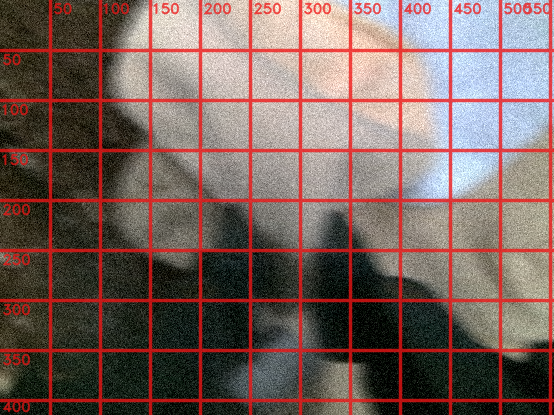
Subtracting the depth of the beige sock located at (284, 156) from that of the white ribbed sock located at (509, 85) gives 3 cm.
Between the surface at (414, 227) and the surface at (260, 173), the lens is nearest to the surface at (260, 173).
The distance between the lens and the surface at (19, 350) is 9 cm.
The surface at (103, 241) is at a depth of 14 cm.
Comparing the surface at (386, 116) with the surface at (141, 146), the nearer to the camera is the surface at (386, 116).
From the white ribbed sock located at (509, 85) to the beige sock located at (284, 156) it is 8 cm.
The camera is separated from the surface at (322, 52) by 10 cm.
